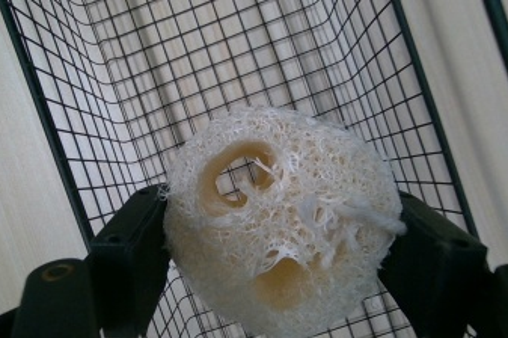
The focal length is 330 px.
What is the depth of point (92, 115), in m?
0.208
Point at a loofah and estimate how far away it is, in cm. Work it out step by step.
Position in the image: (279, 249)
Edges: (172, 168), (377, 268)
Apparent size = √((377 − 172)² + (268 − 168)²) = 228 px
Physical size ≈ 5.2 cm
Depth = focal length × physical size / apparent size = 330 × 5.2 / 228 = 7.5 cm
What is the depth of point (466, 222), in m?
0.127
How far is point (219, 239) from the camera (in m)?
0.073
